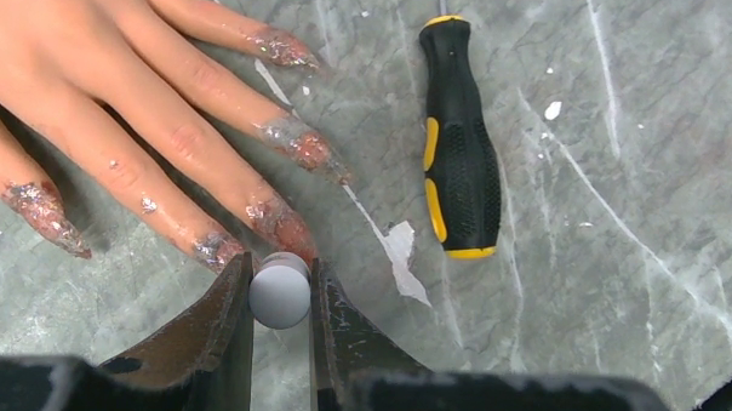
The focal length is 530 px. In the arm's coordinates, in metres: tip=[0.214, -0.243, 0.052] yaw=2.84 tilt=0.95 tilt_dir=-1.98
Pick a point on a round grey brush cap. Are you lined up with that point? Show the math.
Round grey brush cap: pixel (279, 289)
Spot straight below the gripper: (287, 269)
Offset right in the picture ≈ -0.004 m
Offset up in the picture ≈ -0.003 m
Picture right, in the arm's axes = (cos(yaw), sin(yaw)) = (cos(2.84), sin(2.84)) = (-0.955, 0.297)
Picture up, in the arm's axes = (-sin(yaw), cos(yaw)) = (-0.297, -0.955)
Move = offset right × picture right + offset up × picture up = -0.004 × (-0.955, 0.297) + (-0.003) × (-0.297, -0.955) = (0.005, 0.002) m
Target = tip + move = (0.214, -0.243) + (0.005, 0.002) = (0.219, -0.241) m
Distance to move = √(0.005² + 0.002²) = 0.005 m
Lined up (within 0.02 m)? 0.005 < 0.02, so yes
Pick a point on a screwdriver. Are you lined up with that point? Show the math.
Screwdriver: pixel (462, 169)
Spot straight below the gripper: (287, 269)
Offset right in the picture ≈ 0.059 m
Offset up in the picture ≈ 0.032 m
Picture right, in the arm's axes = (cos(yaw), sin(yaw)) = (cos(2.84), sin(2.84)) = (-0.955, 0.297)
Picture up, in the arm's axes = (-sin(yaw), cos(yaw)) = (-0.297, -0.955)
Move = offset right × picture right + offset up × picture up = 0.059 × (-0.955, 0.297) + 0.032 × (-0.297, -0.955) = (-0.066, -0.013) m
Target = tip + move = (0.214, -0.243) + (-0.066, -0.013) = (0.148, -0.256) m
Distance to move = √((-0.066)² + (-0.013)²) = 0.067 m
Lined up (within 0.02 m)? 0.067 ≥ 0.02, so no
